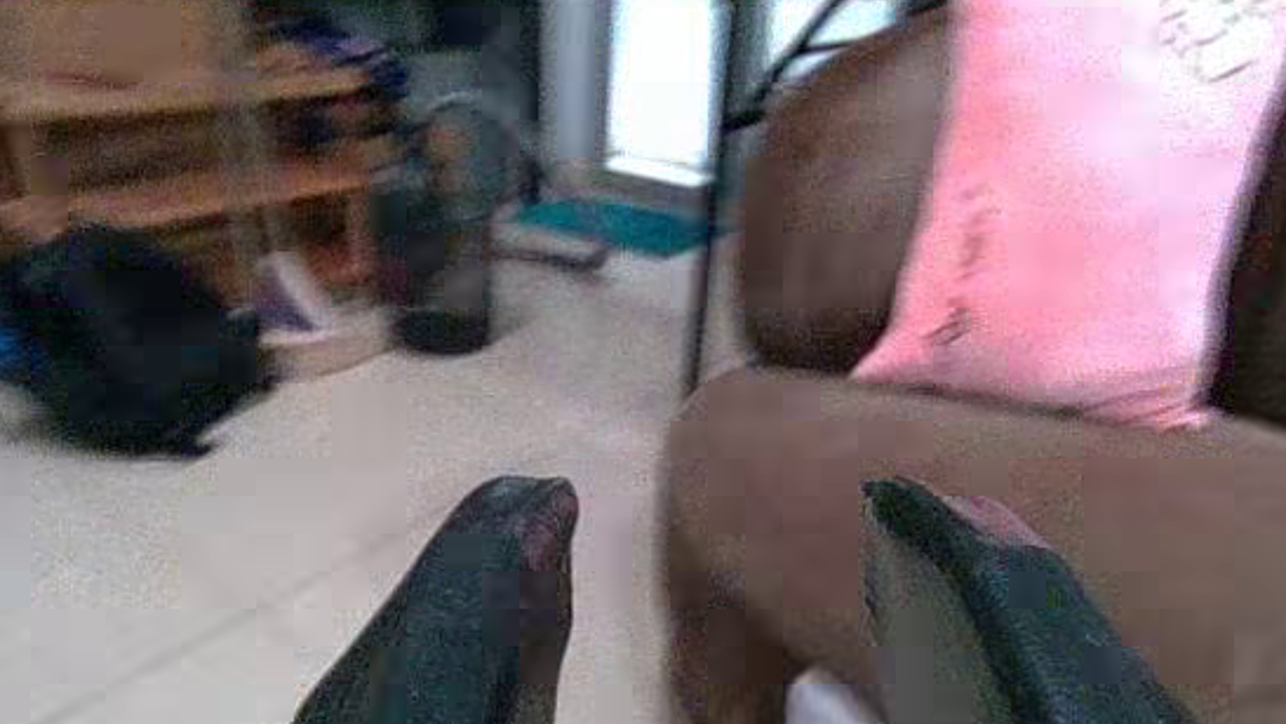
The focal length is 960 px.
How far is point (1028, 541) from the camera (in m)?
0.080
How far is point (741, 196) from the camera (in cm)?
88.0
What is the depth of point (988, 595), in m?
0.072
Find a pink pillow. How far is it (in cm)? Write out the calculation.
Position in the image: (1120, 55)
Endpoints: (942, 137), (1238, 203)
Size in pixels = sqrt((1238 - 942)^2 + (203 - 137)^2) = 303 px
Real size ≈ 23.0 cm
Depth = focal length * real size / size in pixels = 960 * 23.0 / 303 = 72.9 cm
